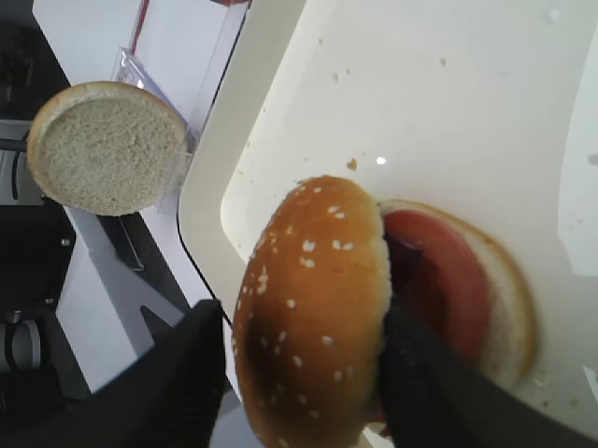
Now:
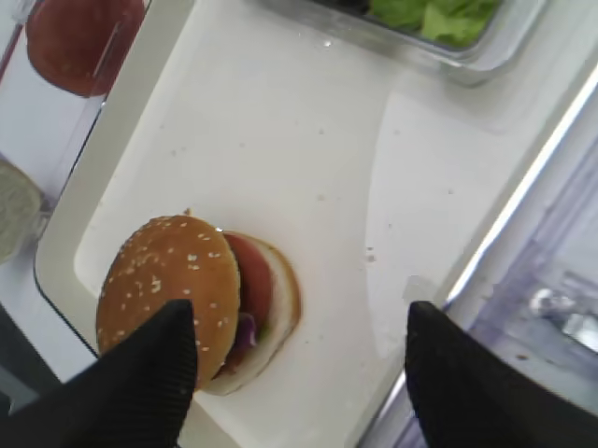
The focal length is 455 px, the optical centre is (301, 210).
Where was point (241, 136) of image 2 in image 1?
[446, 45]
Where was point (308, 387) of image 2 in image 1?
out of view
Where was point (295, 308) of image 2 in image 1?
[528, 346]
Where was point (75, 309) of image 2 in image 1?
[217, 272]
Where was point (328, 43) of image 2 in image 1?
out of view
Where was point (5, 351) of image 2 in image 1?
[166, 286]
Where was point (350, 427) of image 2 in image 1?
out of view
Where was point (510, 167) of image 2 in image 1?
out of view
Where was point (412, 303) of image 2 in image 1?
on the gripper
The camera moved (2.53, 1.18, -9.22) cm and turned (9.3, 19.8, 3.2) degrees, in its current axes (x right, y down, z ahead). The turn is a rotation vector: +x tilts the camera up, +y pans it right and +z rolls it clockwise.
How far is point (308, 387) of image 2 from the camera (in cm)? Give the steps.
Match in image 1: out of view, so can't triangulate
Estimated depth ≈ 24.2 cm
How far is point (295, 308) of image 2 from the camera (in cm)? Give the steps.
Match in image 1: (528, 346)
Lens distortion: small
Corrected for the turn = (528, 346) rotated by (-9.3, -19.8, -3.2) degrees = (370, 404)
Shift in y = 404 - 308 = 96 px
Pixels from centre = 404 - 210 = 194 px
Depth = (focal length · move down - pixels from centre · move ahead) / shift = (455 · 1.18 - 194 · (-9.22)) / 96 = (536.9 - (-1788.68)) / 96 = 2325.58 / 96 = 24.2 cm
